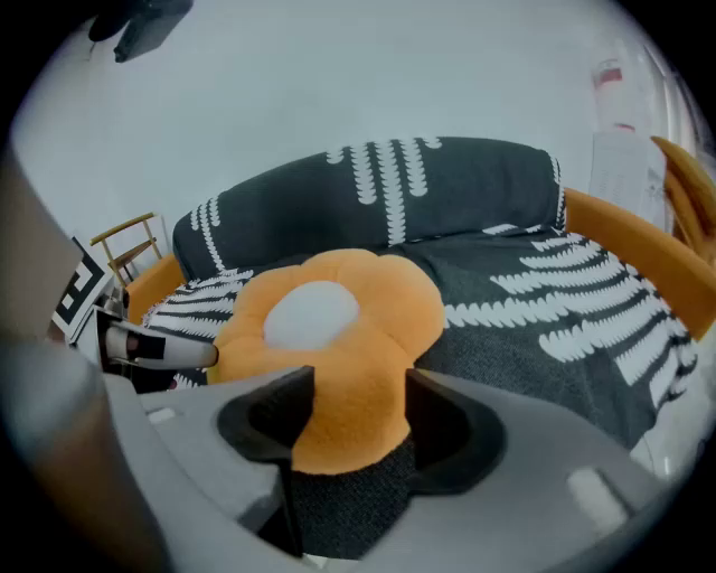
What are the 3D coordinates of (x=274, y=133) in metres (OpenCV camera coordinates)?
(-0.259, -0.454, 0.385)

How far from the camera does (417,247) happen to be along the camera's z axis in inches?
15.52

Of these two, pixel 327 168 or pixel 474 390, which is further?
pixel 327 168

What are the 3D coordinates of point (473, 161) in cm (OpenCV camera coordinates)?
(32.0, -34.2, 36.5)

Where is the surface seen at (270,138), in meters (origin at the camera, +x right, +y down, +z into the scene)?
(-0.276, -0.446, 0.392)

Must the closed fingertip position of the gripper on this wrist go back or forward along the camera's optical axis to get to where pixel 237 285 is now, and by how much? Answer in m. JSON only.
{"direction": "forward", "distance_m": 0.295}

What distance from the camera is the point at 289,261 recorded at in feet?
1.594

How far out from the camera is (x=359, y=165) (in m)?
0.409

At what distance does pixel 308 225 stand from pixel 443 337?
1.467ft

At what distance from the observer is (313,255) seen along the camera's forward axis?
1.635 feet

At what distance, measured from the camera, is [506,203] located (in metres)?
0.386

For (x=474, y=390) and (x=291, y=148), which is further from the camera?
(x=291, y=148)

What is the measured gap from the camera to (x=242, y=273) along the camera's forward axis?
494 millimetres

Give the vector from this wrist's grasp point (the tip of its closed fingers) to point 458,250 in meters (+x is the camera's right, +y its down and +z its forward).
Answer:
(0.230, -0.128, 0.245)

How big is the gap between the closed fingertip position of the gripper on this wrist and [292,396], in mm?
41

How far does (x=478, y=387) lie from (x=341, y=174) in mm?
510

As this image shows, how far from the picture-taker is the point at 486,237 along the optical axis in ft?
1.274

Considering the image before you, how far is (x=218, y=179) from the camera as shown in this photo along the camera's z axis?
1.497ft

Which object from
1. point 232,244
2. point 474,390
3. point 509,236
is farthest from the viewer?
point 232,244

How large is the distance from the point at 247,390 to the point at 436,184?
1.755 ft

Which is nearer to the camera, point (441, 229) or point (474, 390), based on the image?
point (474, 390)

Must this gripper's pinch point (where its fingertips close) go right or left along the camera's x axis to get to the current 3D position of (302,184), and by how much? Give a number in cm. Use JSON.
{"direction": "left", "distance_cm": 15.7}

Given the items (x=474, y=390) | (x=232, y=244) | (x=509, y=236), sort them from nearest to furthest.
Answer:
1. (x=474, y=390)
2. (x=509, y=236)
3. (x=232, y=244)

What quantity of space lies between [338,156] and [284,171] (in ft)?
0.541

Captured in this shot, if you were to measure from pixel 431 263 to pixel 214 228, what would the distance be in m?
0.702

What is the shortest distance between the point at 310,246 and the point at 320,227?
66mm

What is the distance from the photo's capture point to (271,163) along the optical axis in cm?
44.6
